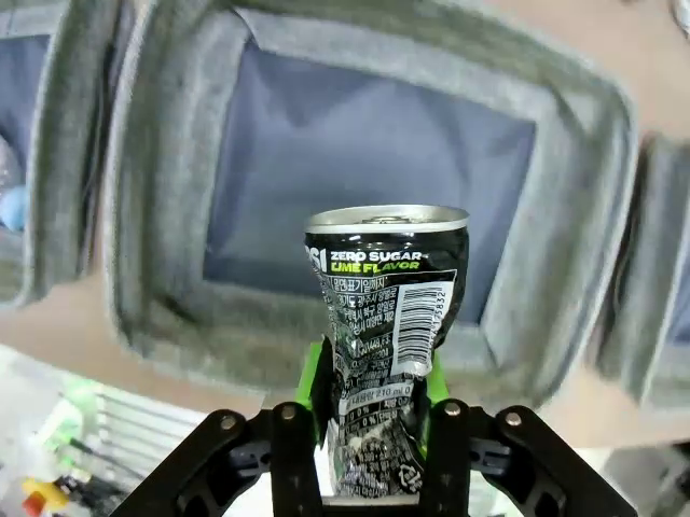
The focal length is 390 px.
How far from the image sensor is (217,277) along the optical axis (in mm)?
259

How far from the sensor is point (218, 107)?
0.227 meters

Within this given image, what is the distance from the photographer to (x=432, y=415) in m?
0.105

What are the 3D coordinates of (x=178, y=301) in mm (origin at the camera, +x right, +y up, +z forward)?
(-119, -25, 253)

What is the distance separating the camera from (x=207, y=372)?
20.3cm

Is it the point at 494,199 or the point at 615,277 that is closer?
the point at 494,199

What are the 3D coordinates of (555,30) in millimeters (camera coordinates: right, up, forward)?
(159, 181, 234)

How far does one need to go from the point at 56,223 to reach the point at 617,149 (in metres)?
0.348

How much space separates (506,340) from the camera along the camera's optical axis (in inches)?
10.79

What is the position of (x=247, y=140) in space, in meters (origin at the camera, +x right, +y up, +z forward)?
(-0.066, 0.080, 0.236)

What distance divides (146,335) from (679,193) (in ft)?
1.240

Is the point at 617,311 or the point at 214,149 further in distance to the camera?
the point at 617,311

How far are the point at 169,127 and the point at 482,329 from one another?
0.259m

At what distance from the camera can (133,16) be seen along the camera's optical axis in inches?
8.31

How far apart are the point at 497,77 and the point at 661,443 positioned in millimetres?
503

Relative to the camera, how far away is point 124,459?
46.5cm

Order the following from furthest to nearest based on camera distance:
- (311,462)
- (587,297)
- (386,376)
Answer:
1. (587,297)
2. (386,376)
3. (311,462)

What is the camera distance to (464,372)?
0.278 metres

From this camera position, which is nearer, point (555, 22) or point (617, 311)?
point (555, 22)

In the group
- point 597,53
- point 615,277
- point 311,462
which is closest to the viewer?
point 311,462

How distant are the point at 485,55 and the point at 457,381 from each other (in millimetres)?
222

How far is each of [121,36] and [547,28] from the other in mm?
314

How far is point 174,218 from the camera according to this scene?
0.239 metres
